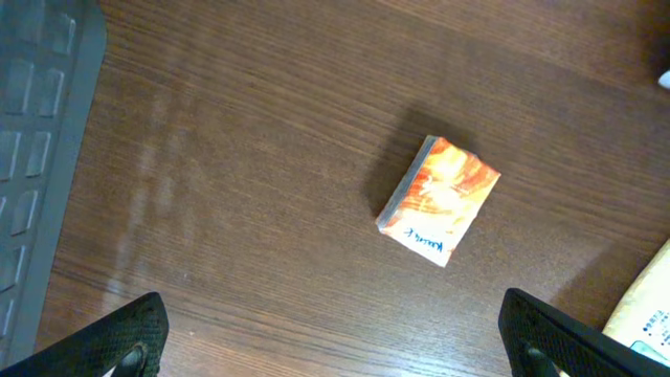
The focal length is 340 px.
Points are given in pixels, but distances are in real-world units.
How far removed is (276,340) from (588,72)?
306mm

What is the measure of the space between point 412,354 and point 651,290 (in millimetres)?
186

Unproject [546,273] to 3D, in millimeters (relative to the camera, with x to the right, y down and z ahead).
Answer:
(162, 65, 258)

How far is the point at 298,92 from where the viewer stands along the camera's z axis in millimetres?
246

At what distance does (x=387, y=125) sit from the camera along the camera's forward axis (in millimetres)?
247

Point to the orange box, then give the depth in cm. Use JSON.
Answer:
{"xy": [440, 199], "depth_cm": 22.1}

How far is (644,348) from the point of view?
0.256 m

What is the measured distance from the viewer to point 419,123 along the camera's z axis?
0.247 meters

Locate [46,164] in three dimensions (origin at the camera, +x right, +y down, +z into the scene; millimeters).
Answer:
(-180, -15, 209)

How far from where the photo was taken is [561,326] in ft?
0.238

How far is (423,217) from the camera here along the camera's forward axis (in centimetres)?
22.2

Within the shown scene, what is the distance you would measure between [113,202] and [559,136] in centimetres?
33.6

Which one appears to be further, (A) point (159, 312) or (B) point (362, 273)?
(B) point (362, 273)

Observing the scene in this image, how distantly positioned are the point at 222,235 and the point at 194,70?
0.122 m

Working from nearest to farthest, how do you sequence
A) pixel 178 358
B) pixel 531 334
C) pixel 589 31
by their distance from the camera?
pixel 531 334 < pixel 589 31 < pixel 178 358

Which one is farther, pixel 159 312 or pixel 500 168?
pixel 500 168

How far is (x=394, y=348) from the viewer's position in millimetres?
265

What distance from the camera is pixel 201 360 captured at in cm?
26.7
